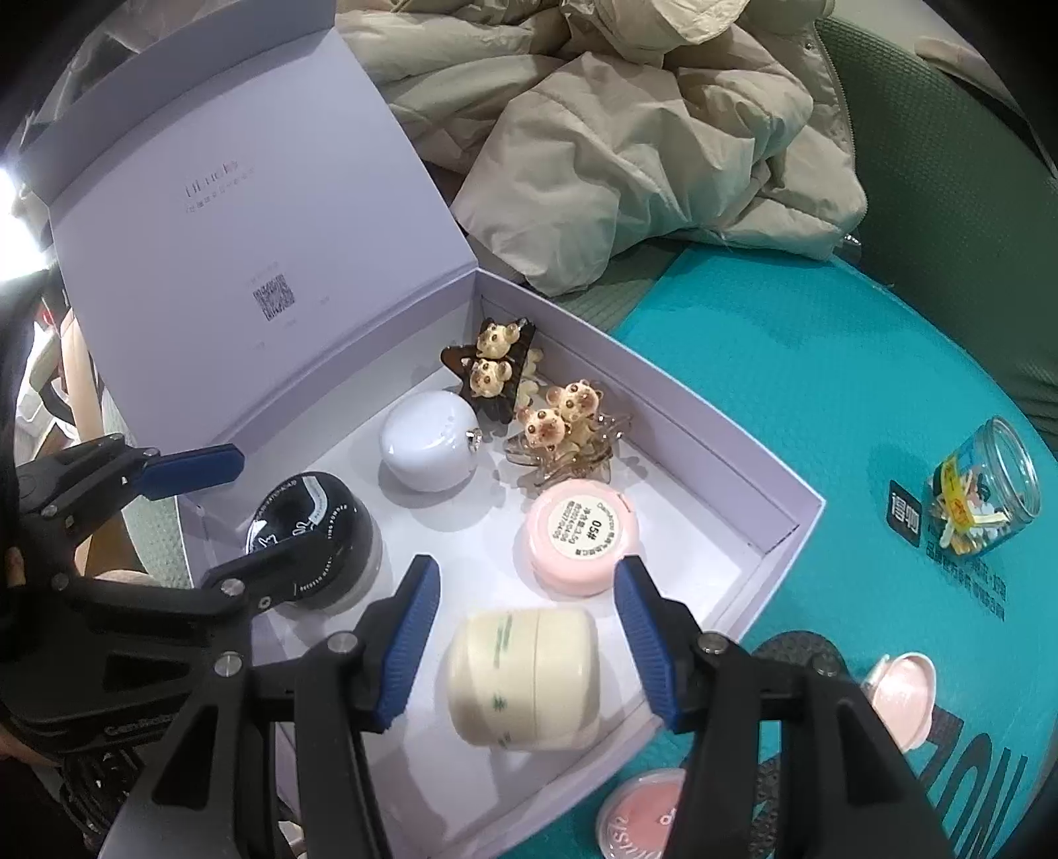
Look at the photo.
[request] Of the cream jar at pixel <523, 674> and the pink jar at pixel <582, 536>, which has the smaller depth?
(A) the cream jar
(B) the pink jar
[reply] A
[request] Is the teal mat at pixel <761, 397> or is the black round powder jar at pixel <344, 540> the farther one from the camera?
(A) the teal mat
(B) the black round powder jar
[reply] A
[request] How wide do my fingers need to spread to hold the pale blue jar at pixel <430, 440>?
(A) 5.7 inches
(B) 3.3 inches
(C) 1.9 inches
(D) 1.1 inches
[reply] C
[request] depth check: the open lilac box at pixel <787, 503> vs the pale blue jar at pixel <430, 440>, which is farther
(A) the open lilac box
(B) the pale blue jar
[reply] B
